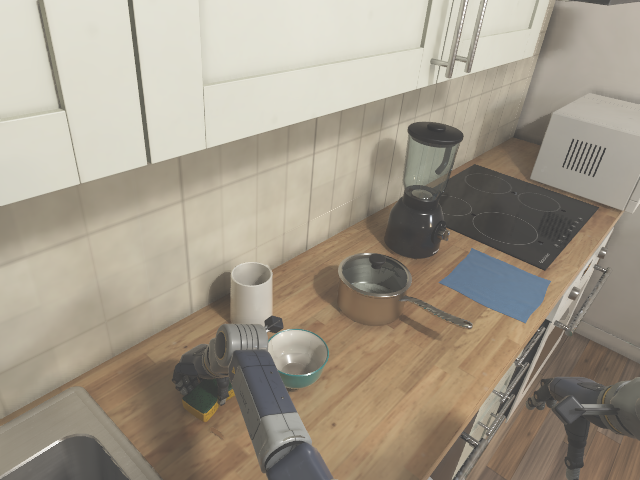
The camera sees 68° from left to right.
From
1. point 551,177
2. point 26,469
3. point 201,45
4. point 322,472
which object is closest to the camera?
point 201,45

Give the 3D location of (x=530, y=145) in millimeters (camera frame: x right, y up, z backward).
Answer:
(1032, 463, -2340)

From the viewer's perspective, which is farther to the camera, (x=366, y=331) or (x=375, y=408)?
(x=366, y=331)

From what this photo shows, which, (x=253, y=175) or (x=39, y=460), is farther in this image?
(x=253, y=175)

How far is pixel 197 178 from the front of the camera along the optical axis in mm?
974

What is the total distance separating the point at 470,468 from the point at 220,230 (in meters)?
0.786

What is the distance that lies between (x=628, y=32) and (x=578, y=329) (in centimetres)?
146.5

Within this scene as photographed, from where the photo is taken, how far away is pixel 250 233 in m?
1.172

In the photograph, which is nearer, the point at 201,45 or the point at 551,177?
the point at 201,45

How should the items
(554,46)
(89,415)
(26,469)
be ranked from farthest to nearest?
(554,46) → (89,415) → (26,469)

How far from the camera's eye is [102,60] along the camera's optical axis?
0.415 metres

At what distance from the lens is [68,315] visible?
87.5 centimetres

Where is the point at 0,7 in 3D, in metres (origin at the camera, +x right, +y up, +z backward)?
(-0.236, 0.172, -0.352)

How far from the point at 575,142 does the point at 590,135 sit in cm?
5.5

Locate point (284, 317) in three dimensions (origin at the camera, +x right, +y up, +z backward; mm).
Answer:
(-85, -186, -1145)

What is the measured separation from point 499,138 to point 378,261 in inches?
57.69

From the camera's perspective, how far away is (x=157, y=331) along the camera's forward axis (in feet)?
3.498

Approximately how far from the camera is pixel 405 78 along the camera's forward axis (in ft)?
2.635

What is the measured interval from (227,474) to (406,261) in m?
0.788

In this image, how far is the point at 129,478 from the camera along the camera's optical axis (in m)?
0.783

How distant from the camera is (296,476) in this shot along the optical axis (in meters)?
0.573

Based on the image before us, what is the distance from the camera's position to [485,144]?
2.170 meters

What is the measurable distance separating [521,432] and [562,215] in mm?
946
